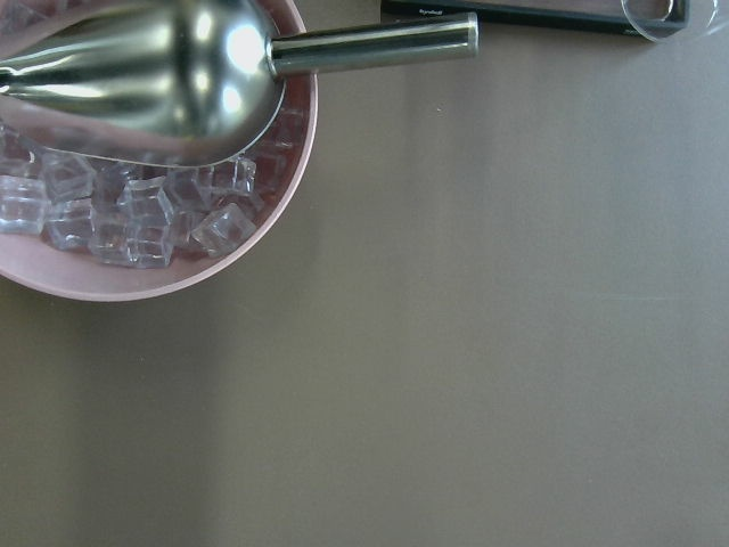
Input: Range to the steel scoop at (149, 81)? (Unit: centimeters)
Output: 24.2 cm
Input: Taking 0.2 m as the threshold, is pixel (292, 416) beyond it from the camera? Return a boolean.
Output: true
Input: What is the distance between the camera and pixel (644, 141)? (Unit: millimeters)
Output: 371 mm
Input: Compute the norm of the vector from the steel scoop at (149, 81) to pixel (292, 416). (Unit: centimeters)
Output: 22.1 cm
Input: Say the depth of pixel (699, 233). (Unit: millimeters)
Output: 374 mm
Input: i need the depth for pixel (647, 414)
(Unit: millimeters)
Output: 372 mm
